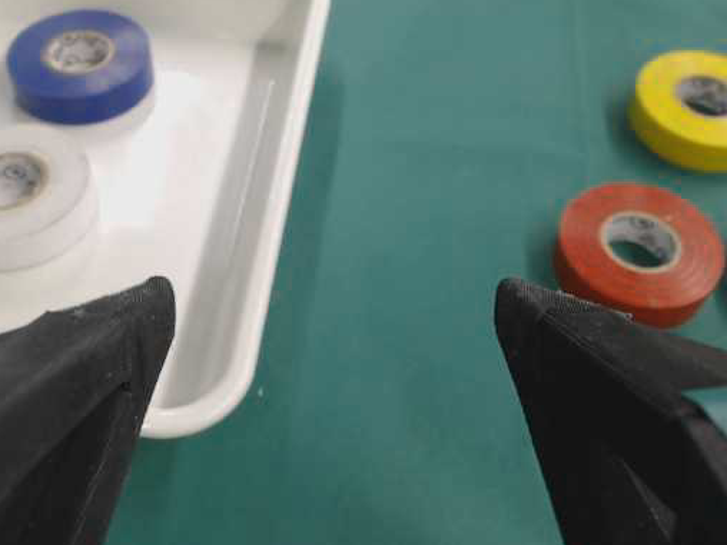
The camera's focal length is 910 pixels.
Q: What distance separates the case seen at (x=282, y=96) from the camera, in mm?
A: 465
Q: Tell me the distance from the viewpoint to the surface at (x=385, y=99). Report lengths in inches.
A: 19.7
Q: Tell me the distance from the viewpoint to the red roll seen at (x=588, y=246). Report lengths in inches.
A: 16.5
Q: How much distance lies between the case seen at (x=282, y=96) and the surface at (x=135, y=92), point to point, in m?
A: 0.080
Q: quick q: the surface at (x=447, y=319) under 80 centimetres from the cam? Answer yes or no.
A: yes
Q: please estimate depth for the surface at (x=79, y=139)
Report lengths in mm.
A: 466
